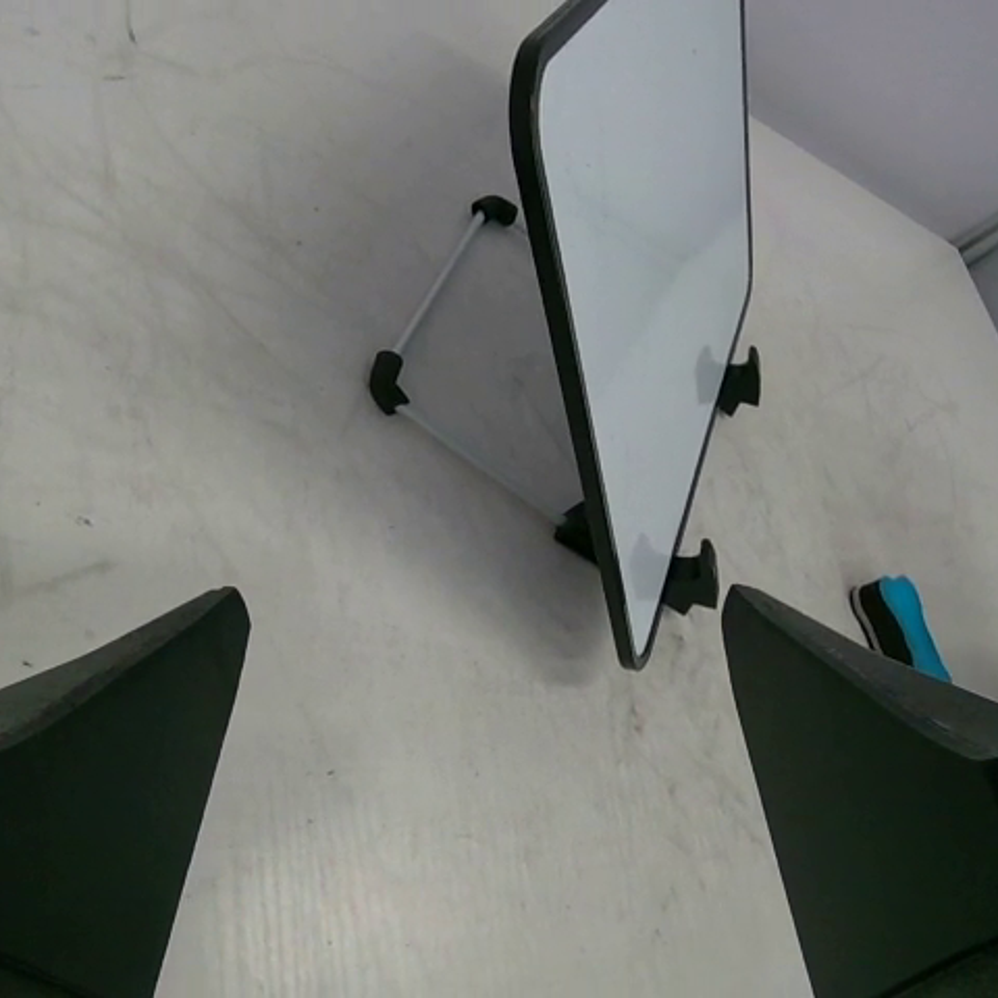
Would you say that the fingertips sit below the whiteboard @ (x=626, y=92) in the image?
Yes.
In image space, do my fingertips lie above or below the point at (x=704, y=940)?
In the picture, the fingertips are above the point at (x=704, y=940).
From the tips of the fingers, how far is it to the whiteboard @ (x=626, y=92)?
The gap is 15.9 centimeters.
